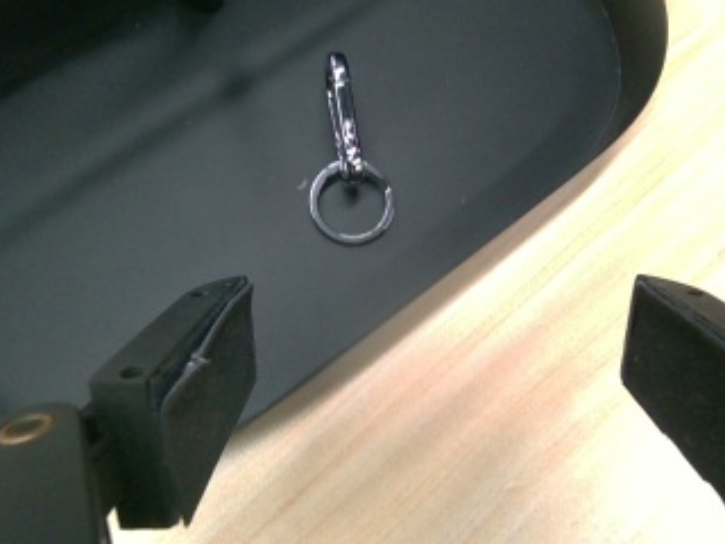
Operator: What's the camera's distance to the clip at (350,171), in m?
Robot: 0.179 metres
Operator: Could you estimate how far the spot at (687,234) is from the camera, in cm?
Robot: 19.0 centimetres
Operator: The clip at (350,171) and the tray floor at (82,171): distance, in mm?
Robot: 93 millimetres
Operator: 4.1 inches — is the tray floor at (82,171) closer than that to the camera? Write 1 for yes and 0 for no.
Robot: 0
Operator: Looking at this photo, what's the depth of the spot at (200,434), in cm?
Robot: 7.5 centimetres
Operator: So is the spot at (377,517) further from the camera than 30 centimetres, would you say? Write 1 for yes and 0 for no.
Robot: 0
